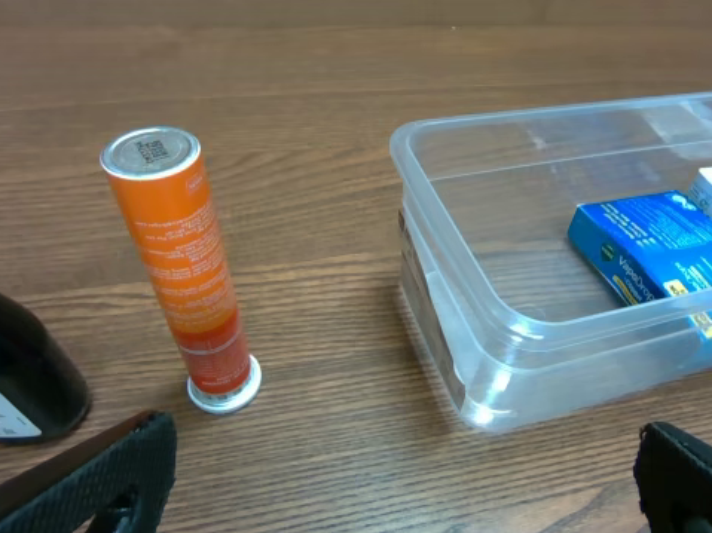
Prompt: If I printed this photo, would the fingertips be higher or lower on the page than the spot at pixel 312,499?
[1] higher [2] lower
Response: [1] higher

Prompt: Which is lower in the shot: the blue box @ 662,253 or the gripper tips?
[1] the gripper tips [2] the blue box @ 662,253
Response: [1] the gripper tips

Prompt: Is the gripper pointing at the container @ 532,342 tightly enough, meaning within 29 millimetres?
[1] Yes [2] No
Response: [2] No

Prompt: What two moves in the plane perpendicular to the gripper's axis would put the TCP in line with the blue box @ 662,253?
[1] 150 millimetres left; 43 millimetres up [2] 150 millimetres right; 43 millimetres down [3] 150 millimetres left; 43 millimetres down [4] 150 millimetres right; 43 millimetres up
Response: [2] 150 millimetres right; 43 millimetres down

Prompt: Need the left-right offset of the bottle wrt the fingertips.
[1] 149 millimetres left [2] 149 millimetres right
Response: [1] 149 millimetres left

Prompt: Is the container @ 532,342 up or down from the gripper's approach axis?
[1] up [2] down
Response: [2] down

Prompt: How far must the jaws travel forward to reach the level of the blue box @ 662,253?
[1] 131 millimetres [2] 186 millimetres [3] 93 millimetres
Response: [2] 186 millimetres

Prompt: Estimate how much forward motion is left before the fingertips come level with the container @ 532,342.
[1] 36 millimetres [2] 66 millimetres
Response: [2] 66 millimetres

